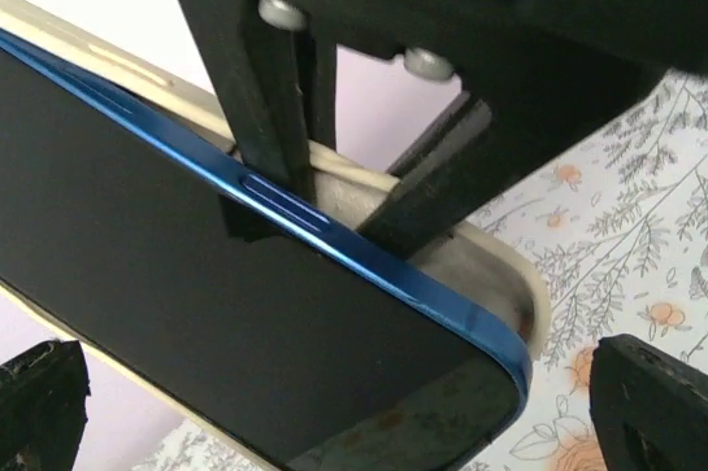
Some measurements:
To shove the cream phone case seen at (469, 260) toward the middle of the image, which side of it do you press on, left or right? Right.
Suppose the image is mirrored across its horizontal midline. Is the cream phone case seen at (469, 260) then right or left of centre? Right.
